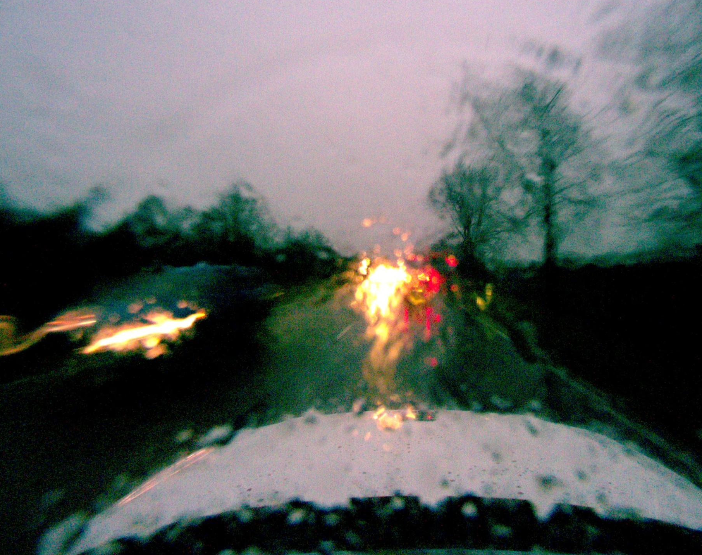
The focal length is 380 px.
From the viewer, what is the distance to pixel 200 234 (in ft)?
75.7

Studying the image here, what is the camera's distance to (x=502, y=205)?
26.5m

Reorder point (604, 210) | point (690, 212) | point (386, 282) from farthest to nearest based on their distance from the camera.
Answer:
point (386, 282) > point (604, 210) > point (690, 212)

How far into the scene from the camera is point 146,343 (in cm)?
583

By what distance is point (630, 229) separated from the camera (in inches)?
388

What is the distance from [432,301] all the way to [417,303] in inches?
28.0

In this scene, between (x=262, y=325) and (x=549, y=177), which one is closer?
(x=262, y=325)

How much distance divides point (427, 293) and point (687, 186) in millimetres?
11642

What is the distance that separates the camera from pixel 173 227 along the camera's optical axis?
21.7 meters

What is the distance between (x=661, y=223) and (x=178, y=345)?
10.6m

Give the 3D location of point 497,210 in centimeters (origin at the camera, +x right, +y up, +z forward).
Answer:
(1125, 499, 2723)

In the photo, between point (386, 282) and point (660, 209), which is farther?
point (386, 282)

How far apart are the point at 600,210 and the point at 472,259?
1817cm

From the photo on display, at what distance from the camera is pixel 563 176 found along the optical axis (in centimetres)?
1189

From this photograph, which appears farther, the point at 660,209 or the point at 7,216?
the point at 7,216

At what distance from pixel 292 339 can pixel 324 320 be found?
121 inches

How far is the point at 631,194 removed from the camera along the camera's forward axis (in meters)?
10.1

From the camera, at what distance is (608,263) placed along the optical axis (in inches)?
435

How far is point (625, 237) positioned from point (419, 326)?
10.0 m

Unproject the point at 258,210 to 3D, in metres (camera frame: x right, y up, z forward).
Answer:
(-7.16, 5.32, 31.57)

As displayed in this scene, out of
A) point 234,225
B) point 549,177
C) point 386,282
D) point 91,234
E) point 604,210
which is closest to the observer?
point 604,210

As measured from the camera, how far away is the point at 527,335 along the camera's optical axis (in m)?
8.31

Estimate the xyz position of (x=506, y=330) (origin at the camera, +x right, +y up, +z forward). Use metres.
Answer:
(3.95, -1.33, 9.07)
